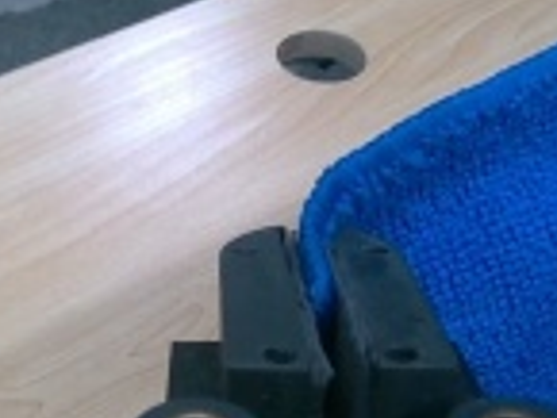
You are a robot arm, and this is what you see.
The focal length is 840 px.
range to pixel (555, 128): 5.5 in
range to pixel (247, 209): 14.8 in
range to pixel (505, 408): 2.9 in
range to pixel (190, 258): 13.8 in
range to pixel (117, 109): 16.5 in
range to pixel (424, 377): 3.1 in
